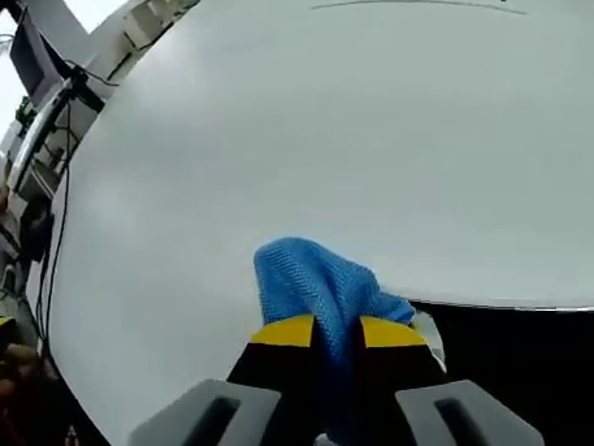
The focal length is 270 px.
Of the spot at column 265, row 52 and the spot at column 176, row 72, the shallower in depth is the spot at column 265, row 52.
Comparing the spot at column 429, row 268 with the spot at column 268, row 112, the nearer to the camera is the spot at column 429, row 268.
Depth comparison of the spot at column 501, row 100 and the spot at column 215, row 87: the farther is the spot at column 215, row 87.
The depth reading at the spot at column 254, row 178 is 19.2 cm.
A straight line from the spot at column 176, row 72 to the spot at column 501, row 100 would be 41.7 cm long.
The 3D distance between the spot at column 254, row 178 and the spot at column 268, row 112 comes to 6.6 cm.
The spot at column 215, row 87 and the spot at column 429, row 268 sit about 27.3 cm from each other.
